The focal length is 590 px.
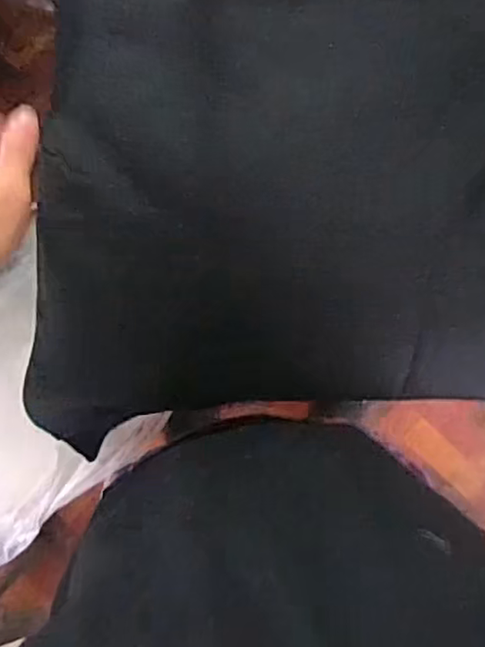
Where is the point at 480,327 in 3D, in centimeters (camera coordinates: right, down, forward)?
(21.0, 0.1, 49.7)

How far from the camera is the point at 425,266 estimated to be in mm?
482

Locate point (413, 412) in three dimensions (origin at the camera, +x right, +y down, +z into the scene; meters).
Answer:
(0.399, 0.194, 1.342)

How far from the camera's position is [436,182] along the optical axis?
47.3cm

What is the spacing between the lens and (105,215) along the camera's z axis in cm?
48.1

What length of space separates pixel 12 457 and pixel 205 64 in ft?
1.849

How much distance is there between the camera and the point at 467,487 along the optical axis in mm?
1371

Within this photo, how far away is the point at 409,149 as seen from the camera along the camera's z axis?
1.537 feet

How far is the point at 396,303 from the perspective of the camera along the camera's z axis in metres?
0.483

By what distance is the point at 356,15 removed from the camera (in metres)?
0.456

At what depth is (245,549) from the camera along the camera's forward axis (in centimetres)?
32.9

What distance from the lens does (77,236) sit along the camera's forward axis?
48.9cm

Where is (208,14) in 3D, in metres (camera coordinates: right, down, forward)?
(-0.025, -0.254, 0.461)
